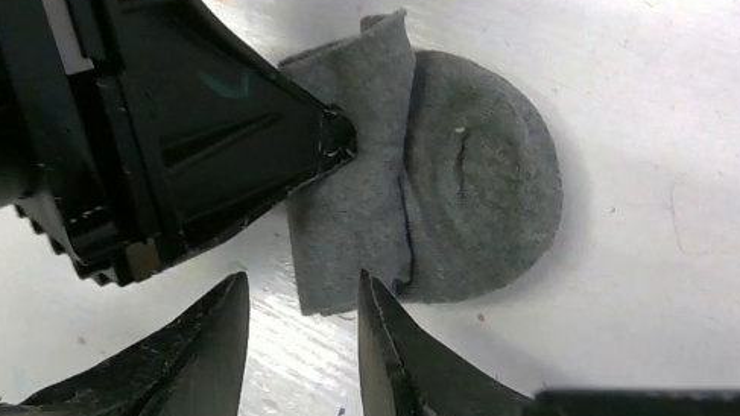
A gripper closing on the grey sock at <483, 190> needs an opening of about 5.0 centimetres.
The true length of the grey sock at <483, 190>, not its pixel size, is 7.4 centimetres.
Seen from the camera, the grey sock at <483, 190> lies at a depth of 19.6 centimetres.
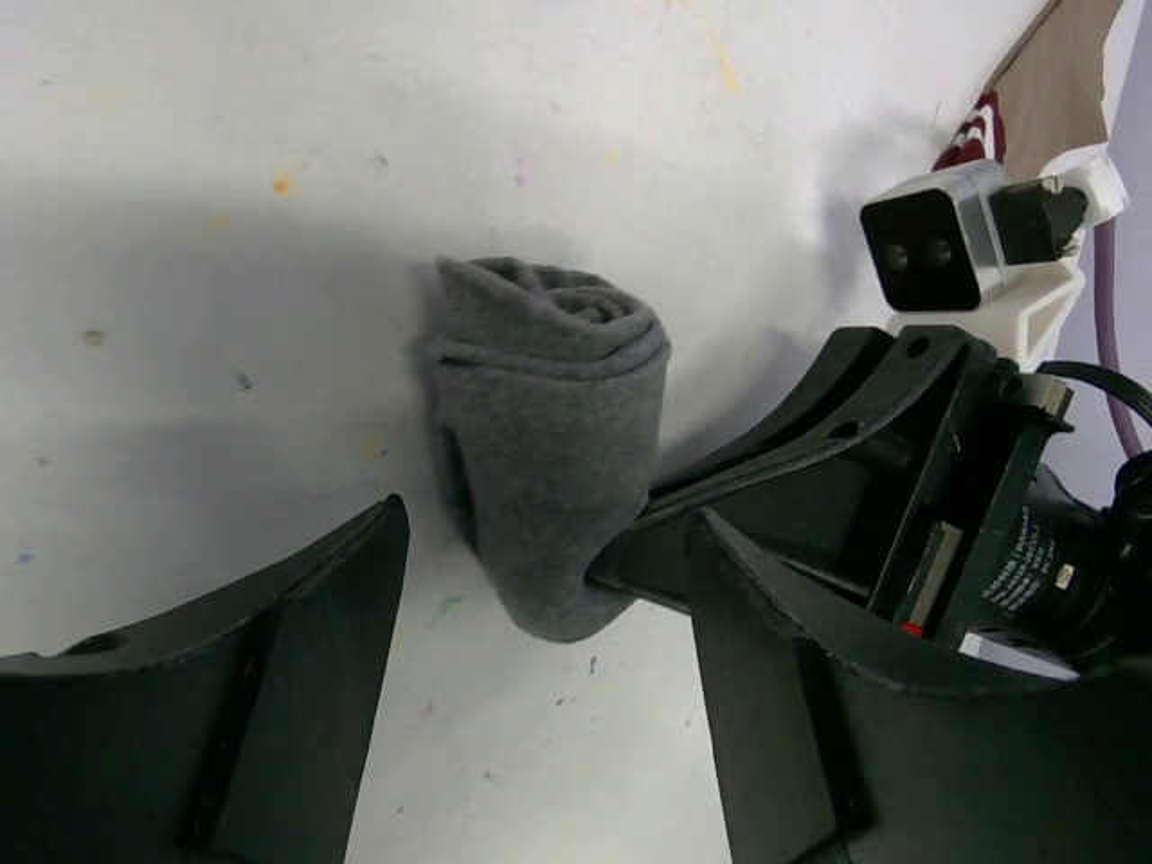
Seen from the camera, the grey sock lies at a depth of 14.7 centimetres.
